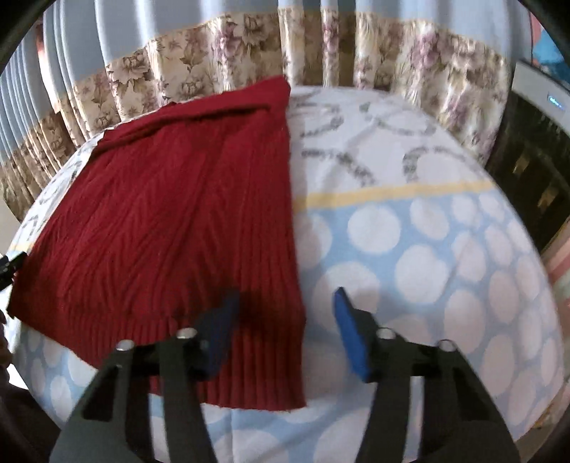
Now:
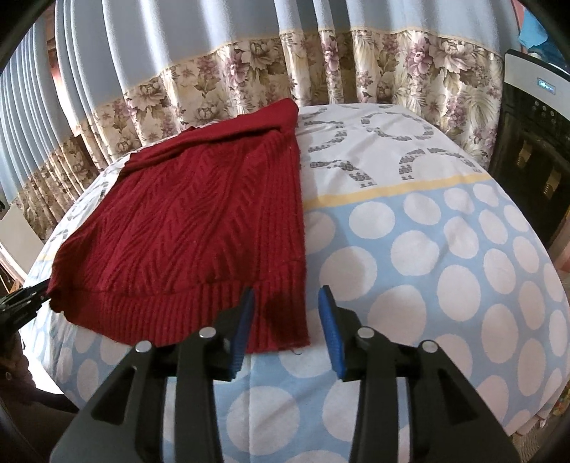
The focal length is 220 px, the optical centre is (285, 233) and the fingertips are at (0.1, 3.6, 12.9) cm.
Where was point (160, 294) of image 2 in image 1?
[118, 314]
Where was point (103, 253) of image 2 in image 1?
[64, 249]
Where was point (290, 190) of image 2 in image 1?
[278, 183]
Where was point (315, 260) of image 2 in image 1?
[307, 278]
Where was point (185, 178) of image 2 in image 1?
[158, 161]
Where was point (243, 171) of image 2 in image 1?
[224, 157]
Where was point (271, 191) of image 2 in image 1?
[256, 184]
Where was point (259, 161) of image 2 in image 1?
[244, 145]
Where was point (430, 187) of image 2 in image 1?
[436, 193]
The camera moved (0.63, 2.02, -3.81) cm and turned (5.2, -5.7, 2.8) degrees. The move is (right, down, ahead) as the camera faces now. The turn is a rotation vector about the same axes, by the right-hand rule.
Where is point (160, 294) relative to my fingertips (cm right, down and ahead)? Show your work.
Match in image 1: (118, 314)
Lens distortion: too large to triangulate
Depth by eye ≈ 15.7 cm
Right of the camera ≈ -10.5 cm
Down from the camera ≈ 5.1 cm
From the fingertips = (right, down, depth) - fingertips = (-10.5, 5.1, 15.7) - (0.1, 3.6, 12.9) = (-10.6, 1.5, 2.8) cm
Is that point where the fingertips would close? no
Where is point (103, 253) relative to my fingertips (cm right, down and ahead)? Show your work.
Match in image 1: (64, 249)
Lens distortion: too large to triangulate
Depth by eye ≈ 21.1 cm
Right of the camera ≈ -23.7 cm
Down from the camera ≈ 2.5 cm
From the fingertips = (right, down, depth) - fingertips = (-23.7, 2.5, 21.1) - (0.1, 3.6, 12.9) = (-23.8, -1.1, 8.2) cm
Is that point where the fingertips would close? no
